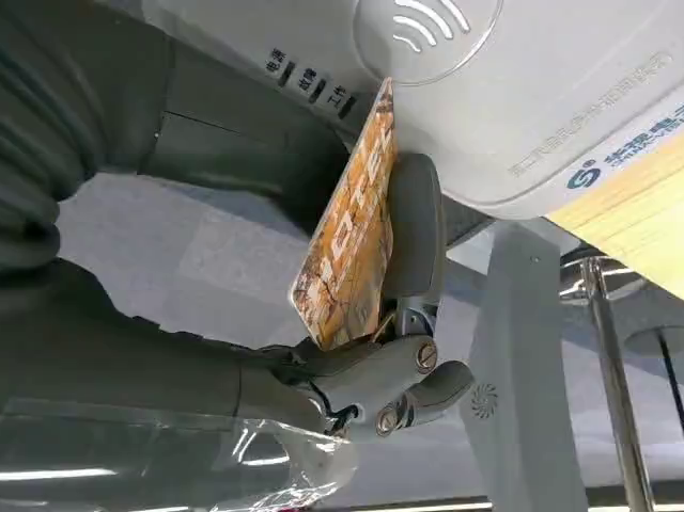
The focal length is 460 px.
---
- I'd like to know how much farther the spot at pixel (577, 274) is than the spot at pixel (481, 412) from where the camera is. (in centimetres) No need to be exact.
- Seen from the camera, the spot at pixel (577, 274) lies further off than the spot at pixel (481, 412) by about 43 cm.
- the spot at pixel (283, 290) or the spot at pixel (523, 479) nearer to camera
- From the camera's viewpoint, the closer of the spot at pixel (283, 290) and the spot at pixel (523, 479) is the spot at pixel (523, 479).
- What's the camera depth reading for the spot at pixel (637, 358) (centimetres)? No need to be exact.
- From the lens, the spot at pixel (637, 358) is about 207 cm away.
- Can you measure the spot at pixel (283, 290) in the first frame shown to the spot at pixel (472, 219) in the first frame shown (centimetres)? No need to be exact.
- The spot at pixel (283, 290) in the first frame shown and the spot at pixel (472, 219) in the first frame shown are 81 cm apart.
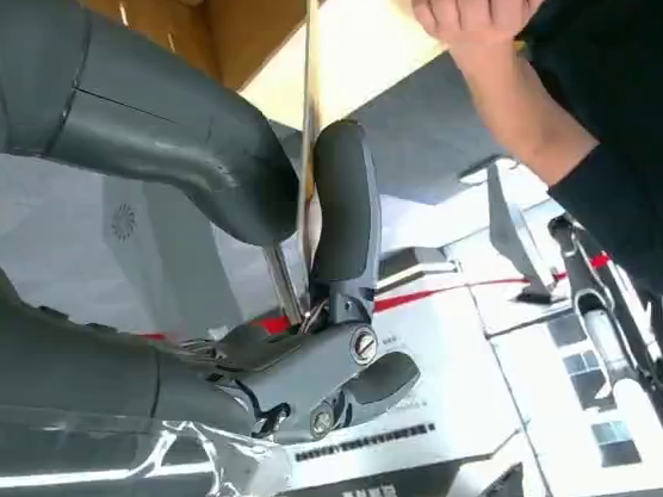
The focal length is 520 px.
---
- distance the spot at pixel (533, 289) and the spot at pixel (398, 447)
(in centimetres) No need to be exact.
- As the crow flies, the spot at pixel (533, 289) to the spot at pixel (398, 447) is 281 cm.
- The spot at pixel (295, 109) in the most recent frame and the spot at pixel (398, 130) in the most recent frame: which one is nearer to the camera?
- In the comparison between the spot at pixel (295, 109) in the most recent frame and the spot at pixel (398, 130) in the most recent frame, the closer to the camera is the spot at pixel (295, 109) in the most recent frame.
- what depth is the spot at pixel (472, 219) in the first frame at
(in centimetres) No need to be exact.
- The camera depth at the spot at pixel (472, 219) in the first frame is 132 cm.
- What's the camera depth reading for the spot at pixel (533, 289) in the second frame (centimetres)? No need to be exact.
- In camera coordinates, the spot at pixel (533, 289) in the second frame has a depth of 334 cm.
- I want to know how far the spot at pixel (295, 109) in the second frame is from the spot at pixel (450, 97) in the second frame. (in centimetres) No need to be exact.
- A string stretched from the spot at pixel (295, 109) in the second frame to the spot at pixel (450, 97) in the second frame would measure 204 cm.
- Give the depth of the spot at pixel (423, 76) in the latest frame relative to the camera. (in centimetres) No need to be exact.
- By my estimate, the spot at pixel (423, 76) in the latest frame is 219 cm from the camera.
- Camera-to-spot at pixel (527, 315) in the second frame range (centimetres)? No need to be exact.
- The distance from the camera to the spot at pixel (527, 315) in the second frame is 598 cm.
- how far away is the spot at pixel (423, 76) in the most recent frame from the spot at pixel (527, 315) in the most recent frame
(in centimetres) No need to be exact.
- The segment joining the spot at pixel (527, 315) in the most recent frame and the spot at pixel (423, 76) in the most recent frame has a length of 447 cm.
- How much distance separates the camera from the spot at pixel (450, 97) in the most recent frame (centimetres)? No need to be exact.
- The camera is separated from the spot at pixel (450, 97) in the most recent frame by 245 cm.
